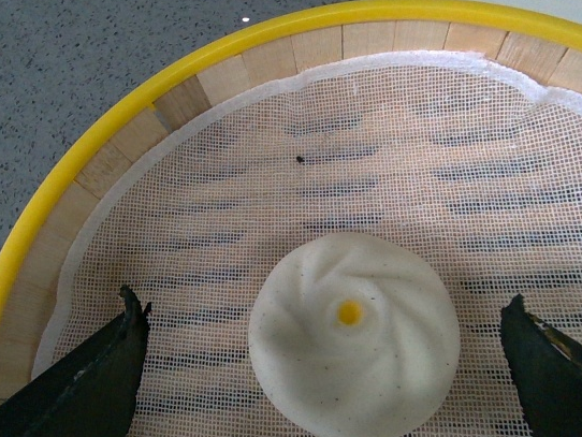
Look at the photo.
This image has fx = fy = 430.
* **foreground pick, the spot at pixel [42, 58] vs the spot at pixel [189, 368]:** The spot at pixel [189, 368]
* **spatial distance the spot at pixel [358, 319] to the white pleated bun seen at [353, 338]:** 0.2 inches
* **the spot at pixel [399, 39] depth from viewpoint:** 5.7 inches
